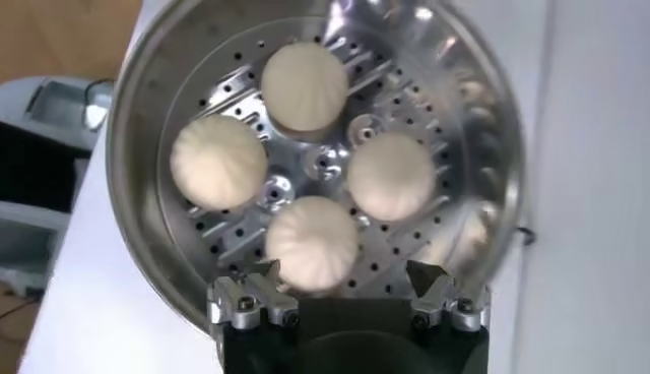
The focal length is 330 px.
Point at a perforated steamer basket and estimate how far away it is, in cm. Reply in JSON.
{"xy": [430, 91], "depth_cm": 31.8}
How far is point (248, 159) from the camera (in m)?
0.257
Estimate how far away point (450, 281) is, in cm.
18.0
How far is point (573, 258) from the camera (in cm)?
48.0
